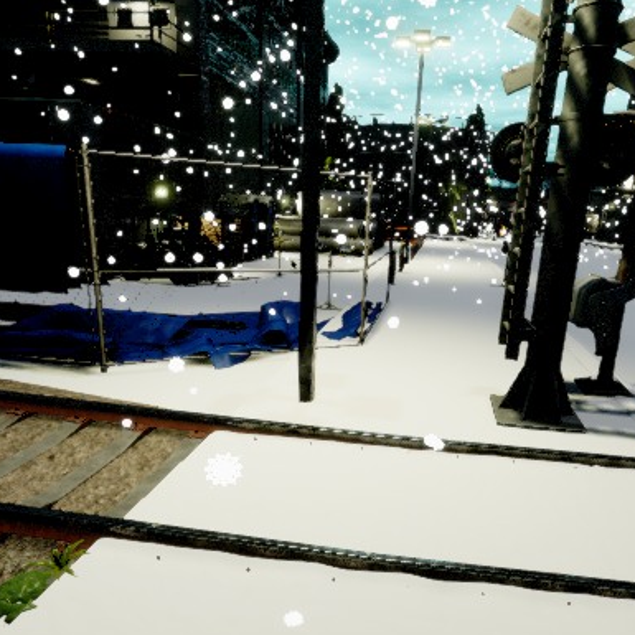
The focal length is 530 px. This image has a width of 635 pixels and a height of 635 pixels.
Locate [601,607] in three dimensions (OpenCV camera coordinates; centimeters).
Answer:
(187, 191, 315)

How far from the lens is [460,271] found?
2389 cm

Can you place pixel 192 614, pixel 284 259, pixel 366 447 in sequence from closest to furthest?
pixel 192 614 < pixel 366 447 < pixel 284 259

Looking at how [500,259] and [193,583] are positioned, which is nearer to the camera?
[193,583]

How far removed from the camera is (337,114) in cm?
6516

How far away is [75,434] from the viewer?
5.95 metres

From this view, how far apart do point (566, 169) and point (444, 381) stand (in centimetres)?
341

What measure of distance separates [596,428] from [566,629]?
148 inches

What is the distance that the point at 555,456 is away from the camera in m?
5.21

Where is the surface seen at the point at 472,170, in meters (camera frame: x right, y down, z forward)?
(19.04, -17.50, 64.58)

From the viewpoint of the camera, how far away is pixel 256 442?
560 cm

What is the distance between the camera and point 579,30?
5.64m

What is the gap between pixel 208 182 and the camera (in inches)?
972

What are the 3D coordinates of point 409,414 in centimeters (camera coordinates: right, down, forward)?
(117, 124, 646)

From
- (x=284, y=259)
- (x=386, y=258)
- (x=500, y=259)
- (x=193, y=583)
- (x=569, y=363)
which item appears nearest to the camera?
(x=193, y=583)

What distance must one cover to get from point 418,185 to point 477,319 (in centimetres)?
5311

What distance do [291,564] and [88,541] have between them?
153cm

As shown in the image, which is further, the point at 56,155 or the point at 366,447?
the point at 56,155

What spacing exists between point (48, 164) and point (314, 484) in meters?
5.78

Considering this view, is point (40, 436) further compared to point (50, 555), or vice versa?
point (40, 436)

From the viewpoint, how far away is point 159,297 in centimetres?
1500

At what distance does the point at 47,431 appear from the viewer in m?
6.00

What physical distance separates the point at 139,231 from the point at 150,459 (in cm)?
1597
